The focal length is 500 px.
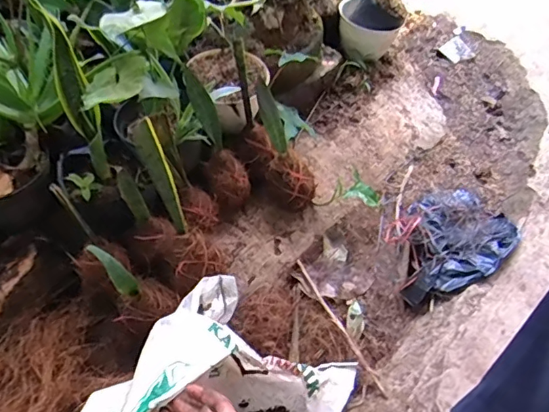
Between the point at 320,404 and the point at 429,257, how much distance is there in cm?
31.6

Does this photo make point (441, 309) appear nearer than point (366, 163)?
Yes

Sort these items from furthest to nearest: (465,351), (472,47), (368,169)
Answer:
(472,47), (368,169), (465,351)

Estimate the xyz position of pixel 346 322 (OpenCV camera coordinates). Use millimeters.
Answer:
(118, 191, 820)

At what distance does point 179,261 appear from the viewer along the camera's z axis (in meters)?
0.70

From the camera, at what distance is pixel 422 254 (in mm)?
833

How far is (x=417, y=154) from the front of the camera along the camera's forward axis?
1012 millimetres

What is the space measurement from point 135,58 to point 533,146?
807mm

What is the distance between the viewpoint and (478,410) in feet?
1.73

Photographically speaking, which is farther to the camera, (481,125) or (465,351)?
(481,125)

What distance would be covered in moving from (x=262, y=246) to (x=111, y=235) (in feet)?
0.83

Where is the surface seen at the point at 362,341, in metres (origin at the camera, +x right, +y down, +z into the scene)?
(0.141, 0.219, 0.803)

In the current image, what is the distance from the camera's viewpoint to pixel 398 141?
39.59 inches

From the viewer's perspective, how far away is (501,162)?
102.9 centimetres

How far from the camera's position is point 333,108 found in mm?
1061

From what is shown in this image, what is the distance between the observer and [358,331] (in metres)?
0.81

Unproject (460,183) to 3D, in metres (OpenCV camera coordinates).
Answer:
(0.374, -0.044, 1.002)

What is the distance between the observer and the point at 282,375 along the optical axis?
2.162ft

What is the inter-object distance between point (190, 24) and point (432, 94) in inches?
23.52

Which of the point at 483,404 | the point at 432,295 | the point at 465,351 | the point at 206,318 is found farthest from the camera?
the point at 432,295

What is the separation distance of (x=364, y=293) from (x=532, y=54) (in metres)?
0.75

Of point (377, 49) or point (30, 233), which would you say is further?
point (377, 49)

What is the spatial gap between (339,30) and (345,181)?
1.229 ft
